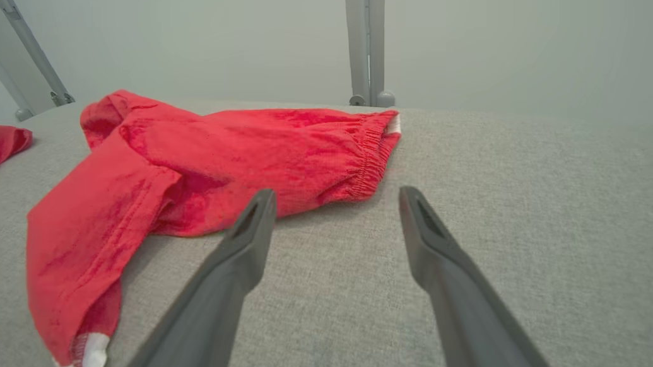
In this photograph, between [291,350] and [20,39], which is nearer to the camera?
[291,350]

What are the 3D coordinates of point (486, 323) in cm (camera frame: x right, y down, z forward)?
(3.2, 2.8, 6.4)

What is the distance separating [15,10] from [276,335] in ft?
4.103

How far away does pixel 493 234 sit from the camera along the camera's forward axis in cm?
19.6

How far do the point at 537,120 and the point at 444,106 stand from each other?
14.45 inches

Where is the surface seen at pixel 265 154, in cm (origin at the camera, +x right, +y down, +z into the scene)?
(-4.0, -1.9, 20.4)

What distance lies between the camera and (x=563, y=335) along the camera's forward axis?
148 millimetres

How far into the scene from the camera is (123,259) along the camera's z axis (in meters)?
0.197

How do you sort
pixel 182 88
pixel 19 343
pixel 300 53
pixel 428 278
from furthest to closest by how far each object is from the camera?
1. pixel 182 88
2. pixel 300 53
3. pixel 19 343
4. pixel 428 278

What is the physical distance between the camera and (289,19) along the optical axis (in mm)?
633

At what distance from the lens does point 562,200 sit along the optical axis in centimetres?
21.3

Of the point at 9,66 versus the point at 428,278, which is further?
the point at 9,66

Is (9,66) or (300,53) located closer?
(300,53)

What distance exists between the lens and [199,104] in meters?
0.441

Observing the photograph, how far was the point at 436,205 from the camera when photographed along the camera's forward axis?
0.722 ft

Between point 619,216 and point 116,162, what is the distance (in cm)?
34.5

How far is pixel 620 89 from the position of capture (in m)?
0.532

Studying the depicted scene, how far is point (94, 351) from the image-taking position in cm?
16.6

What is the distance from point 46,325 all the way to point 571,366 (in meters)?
0.256

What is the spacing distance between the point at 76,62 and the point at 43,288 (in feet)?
3.393

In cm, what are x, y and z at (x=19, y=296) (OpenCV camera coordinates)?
(-20.9, 7.7, 20.4)

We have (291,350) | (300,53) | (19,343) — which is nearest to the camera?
(291,350)

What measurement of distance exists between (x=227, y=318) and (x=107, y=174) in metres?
0.196
